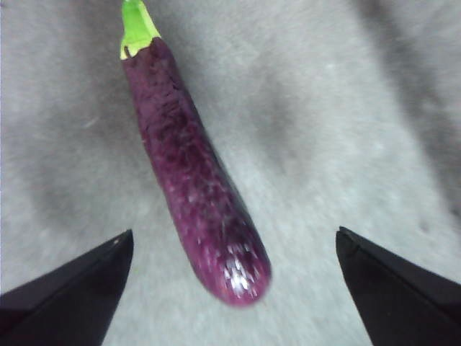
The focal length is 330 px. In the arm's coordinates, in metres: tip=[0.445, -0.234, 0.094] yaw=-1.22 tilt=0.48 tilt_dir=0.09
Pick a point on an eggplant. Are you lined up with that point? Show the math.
Eggplant: pixel (220, 239)
Spot straight below the gripper: (226, 232)
Offset right in the picture: about -0.004 m
Offset up in the picture: about -0.004 m
Picture right, in the arm's axes = (cos(yaw), sin(yaw)) = (cos(-1.22), sin(-1.22)) = (0.344, -0.939)
Picture up, in the arm's axes = (-sin(yaw), cos(yaw)) = (0.939, 0.344)
Move = offset right * picture right + offset up * picture up = -0.004 * (0.344, -0.939) + (-0.004) * (0.939, 0.344) = (-0.005, 0.002) m
Target = tip + move = (0.445, -0.234) + (-0.005, 0.002) = (0.440, -0.232) m
Length of the move = sqrt((-0.005)^2 + 0.002^2) = 0.005 m
Lined up (within 0.02 m)? 0.005 < 0.02, so yes
